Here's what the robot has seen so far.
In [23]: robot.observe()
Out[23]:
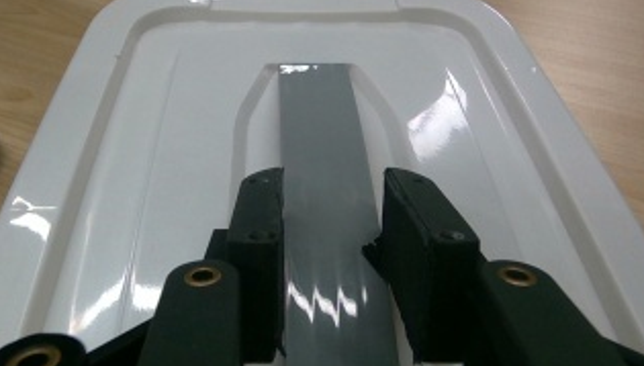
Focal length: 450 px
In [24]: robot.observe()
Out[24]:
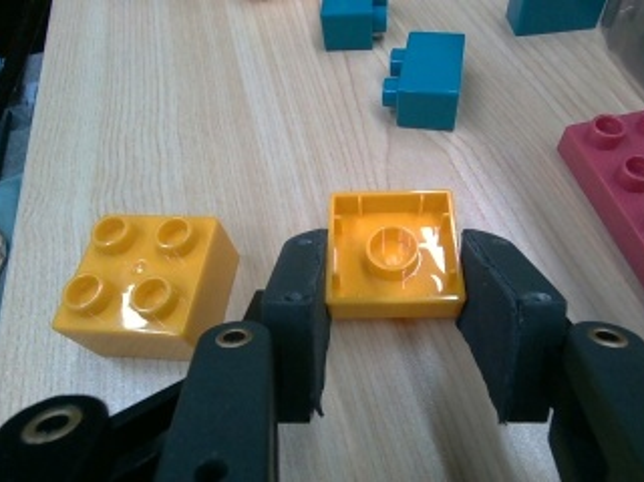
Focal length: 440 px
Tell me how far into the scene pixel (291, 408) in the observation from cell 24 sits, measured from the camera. Looks like 3.0 inches.
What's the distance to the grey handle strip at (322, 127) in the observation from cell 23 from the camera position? The grey handle strip at (322, 127) in the observation from cell 23 sits about 6.4 inches away.
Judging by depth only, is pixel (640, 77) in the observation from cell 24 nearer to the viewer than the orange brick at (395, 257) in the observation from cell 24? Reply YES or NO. NO
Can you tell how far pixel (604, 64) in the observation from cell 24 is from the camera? It's roughly 5.8 inches from the lens.
